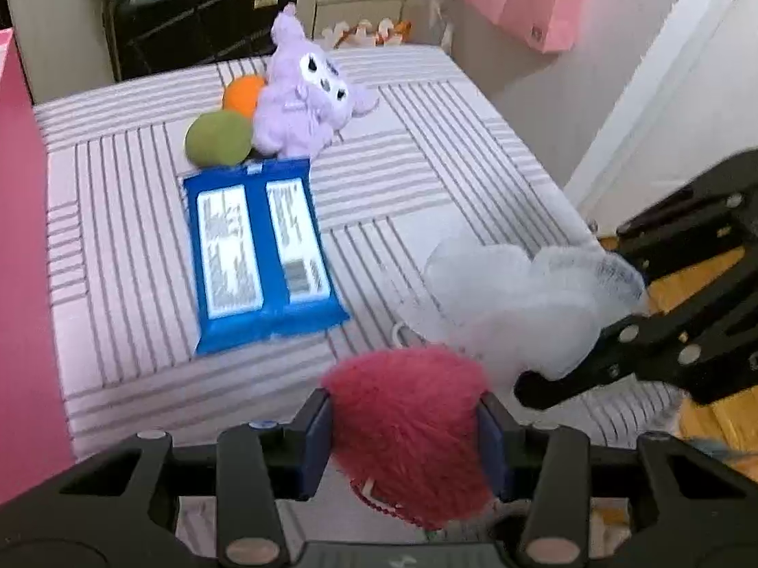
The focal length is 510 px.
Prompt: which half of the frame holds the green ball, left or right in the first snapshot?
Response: Left

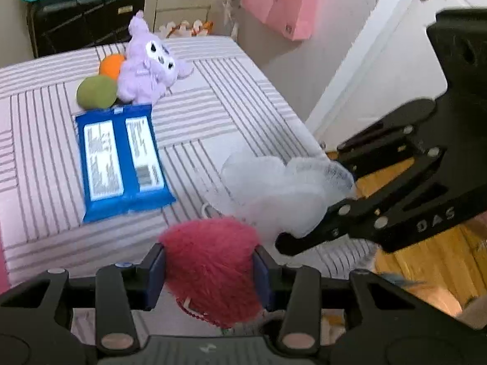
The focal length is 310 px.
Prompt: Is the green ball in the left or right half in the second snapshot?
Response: Left

